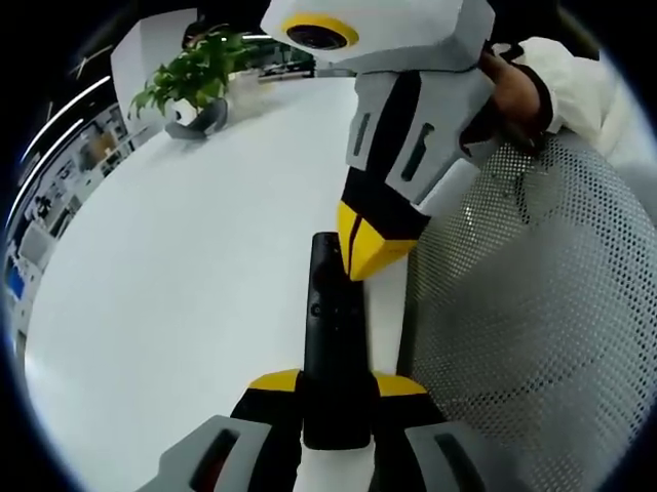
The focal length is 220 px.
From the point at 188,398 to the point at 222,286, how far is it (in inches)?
3.82

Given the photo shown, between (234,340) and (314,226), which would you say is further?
(314,226)

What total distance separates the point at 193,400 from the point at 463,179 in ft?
0.655

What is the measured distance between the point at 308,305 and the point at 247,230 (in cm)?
11.1

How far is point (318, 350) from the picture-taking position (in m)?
0.114

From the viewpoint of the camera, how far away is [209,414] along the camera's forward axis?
0.101 m

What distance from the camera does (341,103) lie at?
478 millimetres

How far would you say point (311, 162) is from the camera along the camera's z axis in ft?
0.878

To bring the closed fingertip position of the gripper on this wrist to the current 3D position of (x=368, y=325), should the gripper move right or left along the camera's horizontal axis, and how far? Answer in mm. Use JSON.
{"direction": "right", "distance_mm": 22}

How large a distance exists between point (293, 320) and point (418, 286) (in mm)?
97

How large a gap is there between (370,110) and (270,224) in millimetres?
144

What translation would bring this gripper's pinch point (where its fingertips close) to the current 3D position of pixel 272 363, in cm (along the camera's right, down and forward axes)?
(-4.1, 1.6, 0.3)

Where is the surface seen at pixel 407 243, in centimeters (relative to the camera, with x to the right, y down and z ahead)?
(3.3, -0.9, 10.3)

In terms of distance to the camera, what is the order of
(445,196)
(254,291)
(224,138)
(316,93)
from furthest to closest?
(316,93), (224,138), (254,291), (445,196)

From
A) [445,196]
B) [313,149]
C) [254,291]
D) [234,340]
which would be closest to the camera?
[445,196]

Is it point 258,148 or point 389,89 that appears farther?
point 258,148

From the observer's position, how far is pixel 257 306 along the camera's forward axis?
0.151 meters

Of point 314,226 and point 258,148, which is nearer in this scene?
point 314,226

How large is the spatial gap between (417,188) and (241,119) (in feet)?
1.924

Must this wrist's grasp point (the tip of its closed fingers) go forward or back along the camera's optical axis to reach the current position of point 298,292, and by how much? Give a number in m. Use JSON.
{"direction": "forward", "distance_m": 0.034}

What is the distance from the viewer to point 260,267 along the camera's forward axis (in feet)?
0.563

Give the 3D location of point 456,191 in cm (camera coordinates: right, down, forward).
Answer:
(4.2, -2.5, 6.7)

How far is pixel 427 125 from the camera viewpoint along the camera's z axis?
6.2cm

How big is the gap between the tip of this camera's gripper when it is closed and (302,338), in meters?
0.026

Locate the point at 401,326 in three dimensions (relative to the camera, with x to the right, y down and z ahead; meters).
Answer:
(0.043, 0.044, 0.141)

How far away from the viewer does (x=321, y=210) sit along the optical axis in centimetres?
20.8

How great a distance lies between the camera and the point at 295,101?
0.510 m
